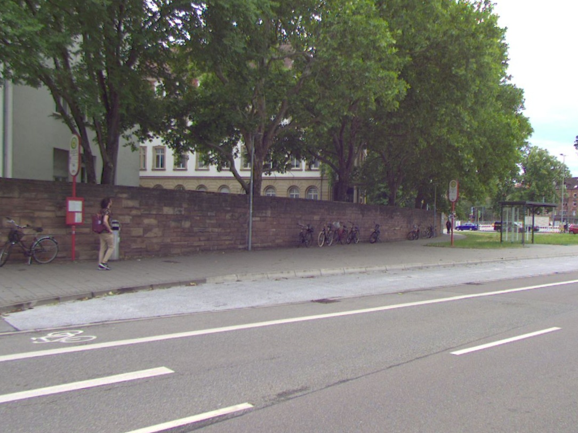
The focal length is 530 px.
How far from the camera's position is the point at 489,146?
101 feet

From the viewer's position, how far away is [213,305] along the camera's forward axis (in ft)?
33.6

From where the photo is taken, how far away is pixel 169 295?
11203mm

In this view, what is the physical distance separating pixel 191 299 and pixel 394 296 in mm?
4518

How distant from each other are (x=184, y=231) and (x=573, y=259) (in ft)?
58.6

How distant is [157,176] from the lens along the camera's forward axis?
216 feet

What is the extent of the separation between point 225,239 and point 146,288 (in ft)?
28.6

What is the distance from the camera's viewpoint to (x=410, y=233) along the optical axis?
38687 millimetres

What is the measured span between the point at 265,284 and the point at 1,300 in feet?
19.5

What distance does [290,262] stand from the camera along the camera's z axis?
16.8m

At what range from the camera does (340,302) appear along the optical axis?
11.1 meters

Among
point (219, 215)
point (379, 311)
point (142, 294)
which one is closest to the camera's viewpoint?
point (379, 311)

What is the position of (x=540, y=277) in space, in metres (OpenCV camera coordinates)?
(8.04, 1.88, 16.87)

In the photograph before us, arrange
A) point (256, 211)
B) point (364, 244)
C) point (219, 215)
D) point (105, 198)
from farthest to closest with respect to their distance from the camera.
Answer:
point (364, 244) > point (256, 211) > point (219, 215) > point (105, 198)

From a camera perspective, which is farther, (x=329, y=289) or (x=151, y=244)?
(x=151, y=244)

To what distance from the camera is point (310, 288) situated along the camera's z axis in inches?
504

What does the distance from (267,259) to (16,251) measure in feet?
24.2

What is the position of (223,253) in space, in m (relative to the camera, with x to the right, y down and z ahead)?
(-2.36, 1.29, 19.00)

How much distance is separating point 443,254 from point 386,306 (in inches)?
493

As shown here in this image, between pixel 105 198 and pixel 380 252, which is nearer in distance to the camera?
pixel 105 198

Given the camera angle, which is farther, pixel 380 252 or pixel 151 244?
pixel 380 252

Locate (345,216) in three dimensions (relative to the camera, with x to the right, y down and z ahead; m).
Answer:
(3.01, 0.00, 28.36)

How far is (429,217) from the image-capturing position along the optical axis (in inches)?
1782
